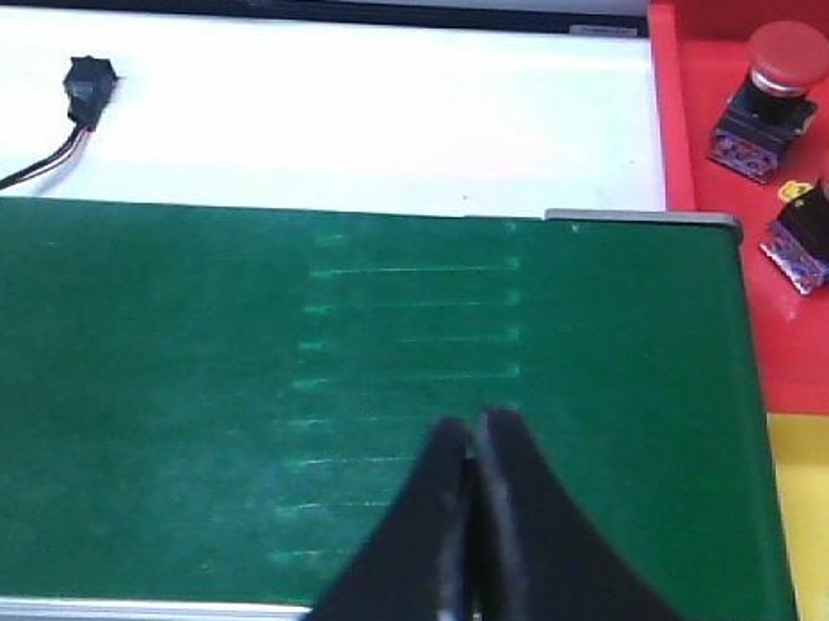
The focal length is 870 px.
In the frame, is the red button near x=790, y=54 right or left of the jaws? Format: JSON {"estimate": "right"}
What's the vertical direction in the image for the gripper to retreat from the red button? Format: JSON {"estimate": "down"}
